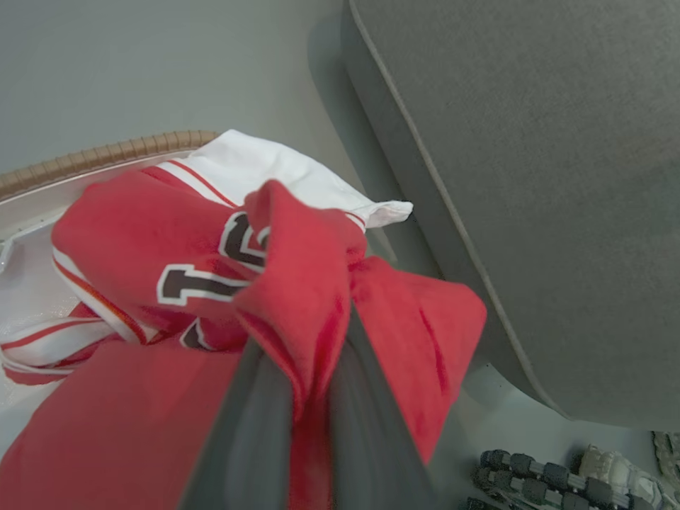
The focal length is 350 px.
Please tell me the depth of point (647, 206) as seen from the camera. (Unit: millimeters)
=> 258 mm
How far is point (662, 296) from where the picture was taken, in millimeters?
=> 270 mm
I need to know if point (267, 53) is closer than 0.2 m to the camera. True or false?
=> false
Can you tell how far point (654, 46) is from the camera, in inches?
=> 9 in
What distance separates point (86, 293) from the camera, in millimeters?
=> 137 mm
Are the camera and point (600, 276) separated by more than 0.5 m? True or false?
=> false
